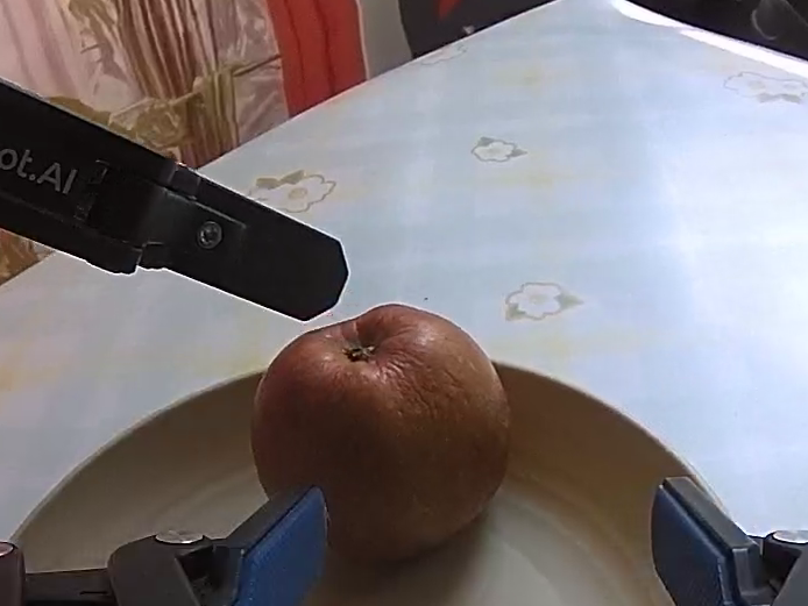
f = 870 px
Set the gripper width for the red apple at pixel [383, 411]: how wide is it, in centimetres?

Roughly 6.5 centimetres.

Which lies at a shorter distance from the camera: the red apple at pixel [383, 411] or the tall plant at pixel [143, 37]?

The red apple is closer to the camera.

